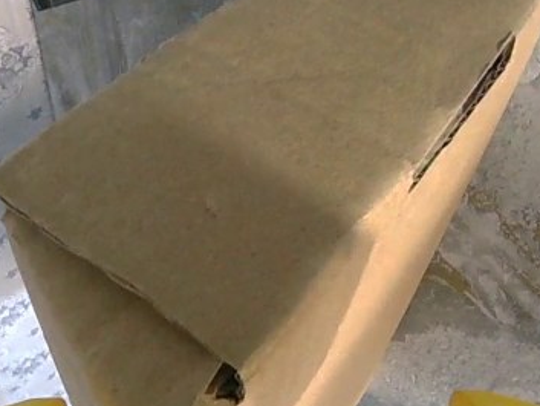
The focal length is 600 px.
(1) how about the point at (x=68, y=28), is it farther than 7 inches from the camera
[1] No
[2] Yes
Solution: 2
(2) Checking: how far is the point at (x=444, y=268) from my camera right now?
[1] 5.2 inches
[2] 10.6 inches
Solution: 2
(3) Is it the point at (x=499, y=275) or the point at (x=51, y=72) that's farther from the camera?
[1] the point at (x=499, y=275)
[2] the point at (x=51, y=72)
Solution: 2
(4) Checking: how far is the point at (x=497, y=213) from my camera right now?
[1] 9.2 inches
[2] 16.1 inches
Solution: 1
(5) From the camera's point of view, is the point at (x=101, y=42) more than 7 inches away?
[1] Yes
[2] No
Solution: 1
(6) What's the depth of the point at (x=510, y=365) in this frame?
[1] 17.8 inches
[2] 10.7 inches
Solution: 2
